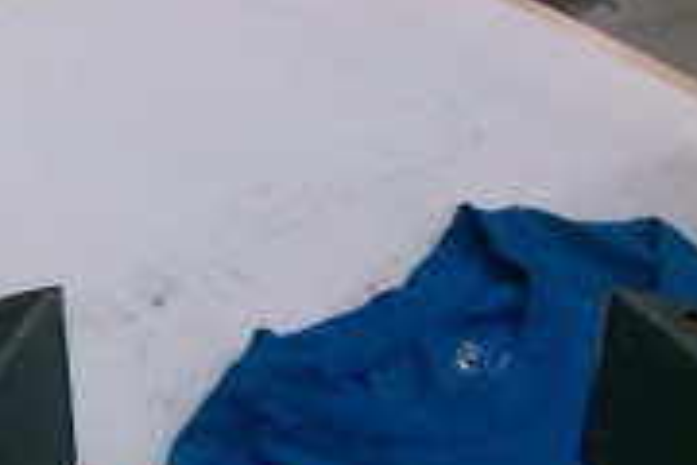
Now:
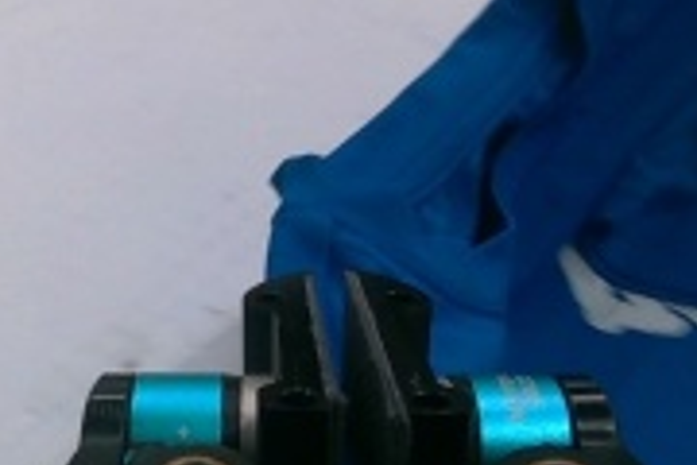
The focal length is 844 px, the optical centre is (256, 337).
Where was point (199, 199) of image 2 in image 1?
[237, 186]
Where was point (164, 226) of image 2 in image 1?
[203, 201]
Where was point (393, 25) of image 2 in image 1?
[427, 89]
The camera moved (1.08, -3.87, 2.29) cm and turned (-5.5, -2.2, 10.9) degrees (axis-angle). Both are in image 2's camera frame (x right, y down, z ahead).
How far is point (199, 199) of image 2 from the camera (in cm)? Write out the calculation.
Same point in image 1: (237, 186)
Lens distortion: small
Without the rotation = (237, 186) rotated by (5.5, 2.2, -10.9) degrees = (233, 105)
Parallax in y = 105 - 199 = -94 px
Pixels from centre = 105 - 337 = -232 px
Depth = (focal length * move down - pixels from centre * move ahead) / parallax = (844 * (-3.87) - (-232) * 2.29) / (-94) = (-3266.28 - (-531.28)) / (-94) = -2735 / (-94) = 29.1 cm
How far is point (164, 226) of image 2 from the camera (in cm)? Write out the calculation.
Same point in image 1: (203, 201)
Lens distortion: small
Without the rotation = (203, 201) rotated by (5.5, 2.2, -10.9) degrees = (202, 127)
Parallax in y = 127 - 226 = -99 px
Pixels from centre = 127 - 337 = -210 px
Depth = (focal length * move down - pixels from centre * move ahead) / parallax = (844 * (-3.87) - (-210) * 2.29) / (-99) = (-3266.28 - (-480.9)) / (-99) = -2785.38 / (-99) = 28.1 cm
